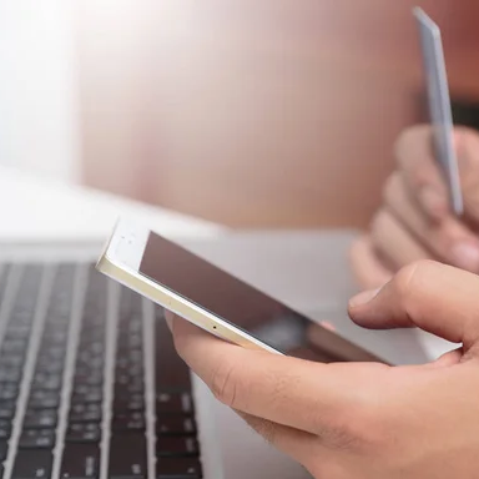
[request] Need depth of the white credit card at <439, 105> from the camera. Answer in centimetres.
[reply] 62 centimetres.
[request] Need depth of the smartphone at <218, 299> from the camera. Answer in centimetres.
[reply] 49 centimetres.
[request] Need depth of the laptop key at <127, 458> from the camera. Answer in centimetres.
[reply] 51 centimetres.
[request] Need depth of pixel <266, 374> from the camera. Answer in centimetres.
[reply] 44 centimetres.
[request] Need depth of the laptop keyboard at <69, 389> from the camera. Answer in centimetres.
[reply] 56 centimetres.
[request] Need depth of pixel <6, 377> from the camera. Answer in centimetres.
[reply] 57 centimetres.
